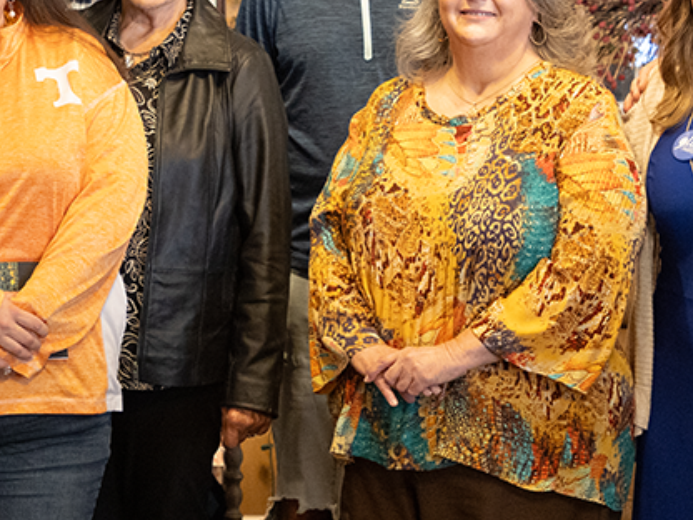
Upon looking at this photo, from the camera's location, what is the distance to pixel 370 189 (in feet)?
7.64

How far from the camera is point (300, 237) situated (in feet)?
9.15

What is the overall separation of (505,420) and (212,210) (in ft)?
1.96

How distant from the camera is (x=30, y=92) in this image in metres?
2.22

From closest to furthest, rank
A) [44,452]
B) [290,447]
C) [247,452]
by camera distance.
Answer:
[44,452] < [290,447] < [247,452]

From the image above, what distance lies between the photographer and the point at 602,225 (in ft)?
7.27

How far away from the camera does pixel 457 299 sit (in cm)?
229

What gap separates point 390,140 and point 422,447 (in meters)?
0.49

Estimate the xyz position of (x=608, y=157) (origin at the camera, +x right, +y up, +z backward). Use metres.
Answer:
(0.40, 0.16, -2.23)

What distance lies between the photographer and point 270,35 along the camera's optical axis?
114 inches

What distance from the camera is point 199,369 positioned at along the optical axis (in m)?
2.47

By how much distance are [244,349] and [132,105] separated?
469mm

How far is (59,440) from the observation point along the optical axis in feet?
7.35

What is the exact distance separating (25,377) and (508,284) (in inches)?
29.6

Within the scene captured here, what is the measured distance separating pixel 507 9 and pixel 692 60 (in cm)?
36

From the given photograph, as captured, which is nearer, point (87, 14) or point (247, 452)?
point (87, 14)

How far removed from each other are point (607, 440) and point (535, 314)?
26 cm

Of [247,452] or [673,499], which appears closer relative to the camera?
[673,499]

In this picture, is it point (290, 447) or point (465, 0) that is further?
point (290, 447)

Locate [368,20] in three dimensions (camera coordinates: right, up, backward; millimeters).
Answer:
(44, 469, -2821)

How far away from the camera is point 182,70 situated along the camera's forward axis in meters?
2.46

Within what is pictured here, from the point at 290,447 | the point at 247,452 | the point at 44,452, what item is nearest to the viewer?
the point at 44,452

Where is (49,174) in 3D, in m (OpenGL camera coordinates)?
(-0.46, 0.13, -2.19)
